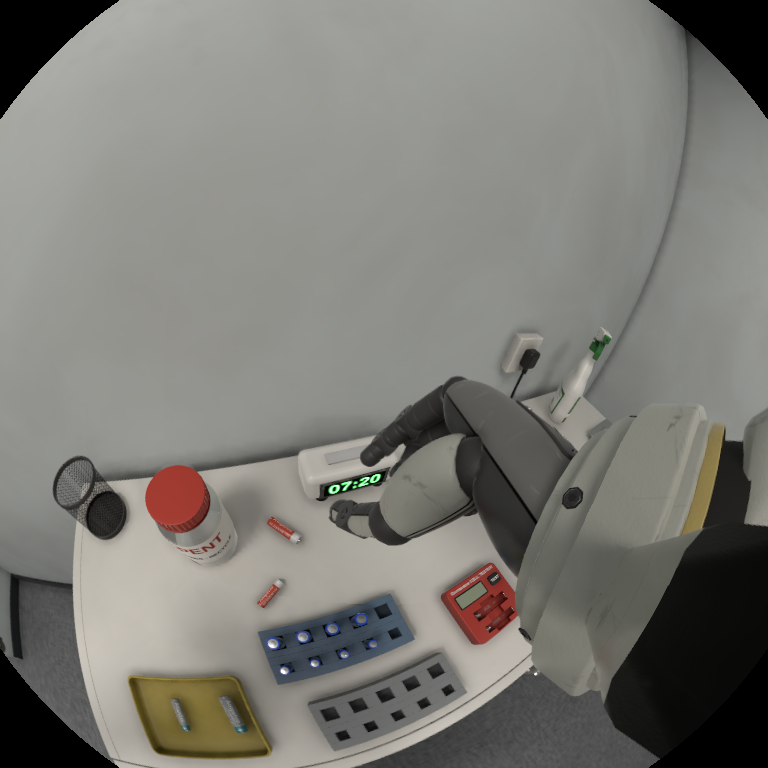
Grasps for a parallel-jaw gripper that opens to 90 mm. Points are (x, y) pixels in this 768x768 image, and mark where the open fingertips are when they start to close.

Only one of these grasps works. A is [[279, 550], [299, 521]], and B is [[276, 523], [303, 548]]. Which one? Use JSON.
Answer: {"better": "A", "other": "finger_hits_object"}

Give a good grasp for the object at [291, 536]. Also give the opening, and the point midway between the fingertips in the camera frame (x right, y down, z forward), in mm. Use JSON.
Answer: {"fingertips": [[276, 541], [291, 522]], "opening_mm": 35, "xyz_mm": [-133, 198, 323]}

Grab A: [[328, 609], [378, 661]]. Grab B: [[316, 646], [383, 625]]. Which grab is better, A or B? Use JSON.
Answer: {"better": "A", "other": "too_narrow"}

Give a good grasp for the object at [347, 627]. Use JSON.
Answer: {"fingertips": [[322, 608], [352, 672]]}

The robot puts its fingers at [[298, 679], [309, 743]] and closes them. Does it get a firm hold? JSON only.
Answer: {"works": false, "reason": "slips"}

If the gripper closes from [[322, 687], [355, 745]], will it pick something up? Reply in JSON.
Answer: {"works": false, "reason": "off_balance"}

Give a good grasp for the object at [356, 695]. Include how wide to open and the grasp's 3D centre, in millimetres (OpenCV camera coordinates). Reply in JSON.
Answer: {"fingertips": [[371, 673], [405, 729]], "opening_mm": 90, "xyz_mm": [5, 352, 164]}

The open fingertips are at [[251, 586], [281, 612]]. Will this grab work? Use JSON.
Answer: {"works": true}

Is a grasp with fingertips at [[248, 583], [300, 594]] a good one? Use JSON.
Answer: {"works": true}

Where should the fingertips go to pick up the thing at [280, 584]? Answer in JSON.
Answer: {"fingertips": [[255, 581], [286, 609]]}

